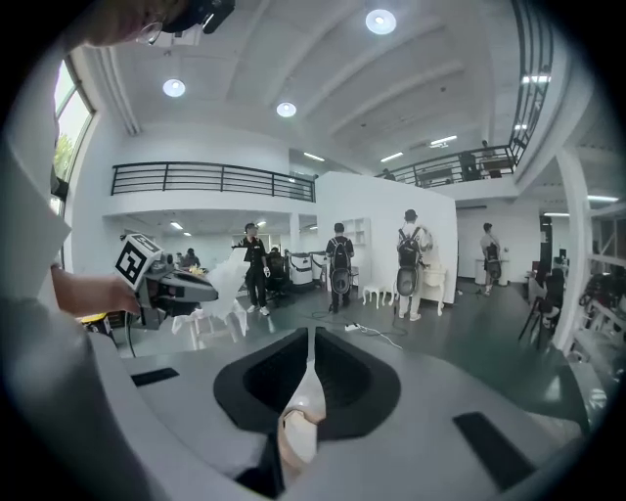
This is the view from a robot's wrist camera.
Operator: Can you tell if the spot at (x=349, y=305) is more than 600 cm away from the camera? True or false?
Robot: false
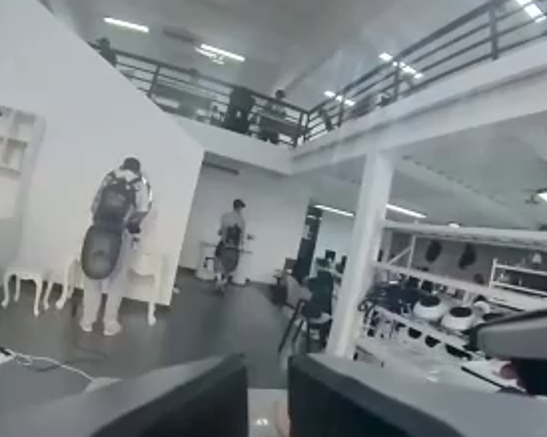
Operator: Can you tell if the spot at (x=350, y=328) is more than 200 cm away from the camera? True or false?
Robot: true
